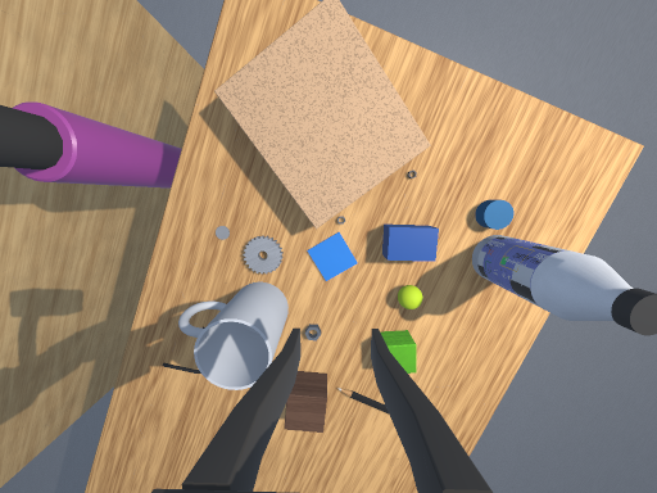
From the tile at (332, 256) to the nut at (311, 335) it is 12 cm.
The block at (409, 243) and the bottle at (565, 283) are 15 cm apart.
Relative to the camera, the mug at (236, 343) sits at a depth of 35 cm.
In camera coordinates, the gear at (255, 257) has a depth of 36 cm.
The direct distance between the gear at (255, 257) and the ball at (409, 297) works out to 20 cm.
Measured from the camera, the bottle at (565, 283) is 23 cm away.
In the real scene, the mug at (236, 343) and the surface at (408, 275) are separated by 24 cm, point to point.
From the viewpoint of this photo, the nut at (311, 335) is 39 cm away.
